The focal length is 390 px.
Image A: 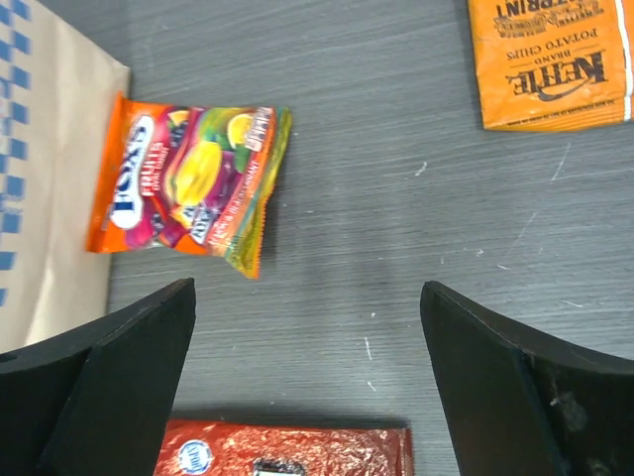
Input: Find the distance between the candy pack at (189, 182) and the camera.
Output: 28.3 centimeters
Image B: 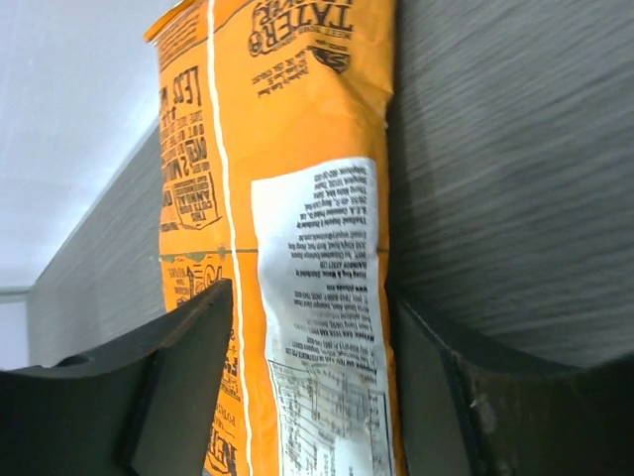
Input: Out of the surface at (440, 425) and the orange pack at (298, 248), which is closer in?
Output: the surface at (440, 425)
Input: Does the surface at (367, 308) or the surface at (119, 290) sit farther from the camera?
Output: the surface at (119, 290)
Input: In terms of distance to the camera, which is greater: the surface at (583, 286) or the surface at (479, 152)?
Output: the surface at (479, 152)
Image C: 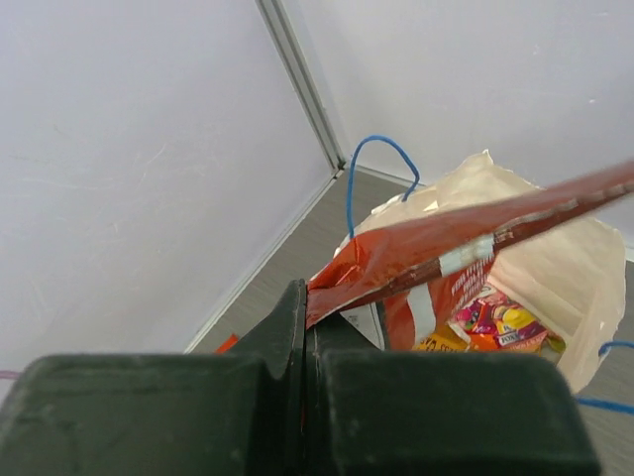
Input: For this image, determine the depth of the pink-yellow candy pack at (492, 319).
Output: 49.2 centimeters
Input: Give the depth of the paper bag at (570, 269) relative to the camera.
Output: 41.3 centimeters
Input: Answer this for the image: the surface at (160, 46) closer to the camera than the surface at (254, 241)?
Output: yes
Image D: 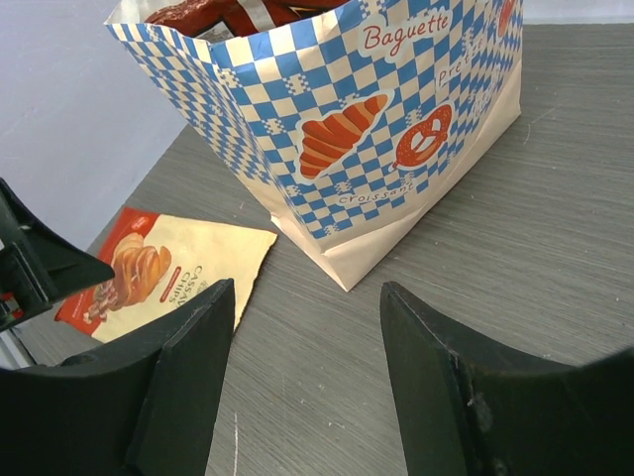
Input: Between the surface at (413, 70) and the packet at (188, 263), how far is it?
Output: 37.7 centimeters
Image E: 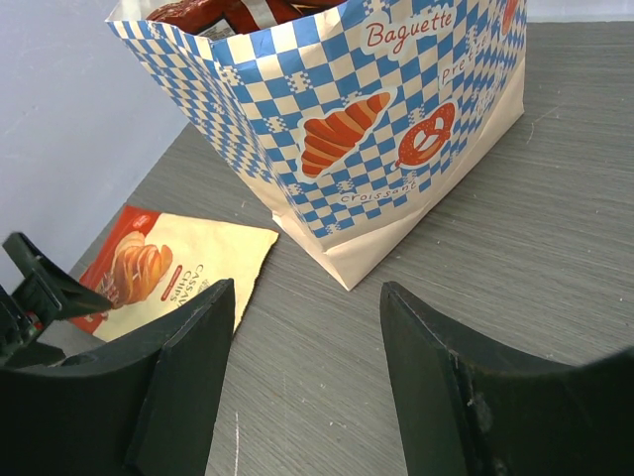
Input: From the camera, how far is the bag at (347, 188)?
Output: 28.8 centimeters
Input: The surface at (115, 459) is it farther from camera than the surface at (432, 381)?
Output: no
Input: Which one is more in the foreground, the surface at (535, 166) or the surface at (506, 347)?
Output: the surface at (506, 347)
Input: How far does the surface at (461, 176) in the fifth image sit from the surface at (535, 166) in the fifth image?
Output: 7.7 centimeters
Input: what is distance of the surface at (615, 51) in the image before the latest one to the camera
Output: 41.6 centimeters
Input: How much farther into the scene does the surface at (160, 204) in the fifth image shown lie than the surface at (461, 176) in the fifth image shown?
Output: 22.9 centimeters
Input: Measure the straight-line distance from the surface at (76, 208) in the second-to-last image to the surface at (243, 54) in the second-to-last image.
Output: 59.0 centimeters
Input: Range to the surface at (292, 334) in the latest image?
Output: 40.6 centimeters
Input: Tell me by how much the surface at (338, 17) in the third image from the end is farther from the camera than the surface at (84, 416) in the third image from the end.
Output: 57.0 centimeters
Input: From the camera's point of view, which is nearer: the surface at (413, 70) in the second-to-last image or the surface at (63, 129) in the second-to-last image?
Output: the surface at (413, 70) in the second-to-last image
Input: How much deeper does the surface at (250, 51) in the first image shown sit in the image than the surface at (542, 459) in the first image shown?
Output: 25.1 centimeters
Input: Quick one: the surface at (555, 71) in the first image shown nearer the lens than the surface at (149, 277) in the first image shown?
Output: yes
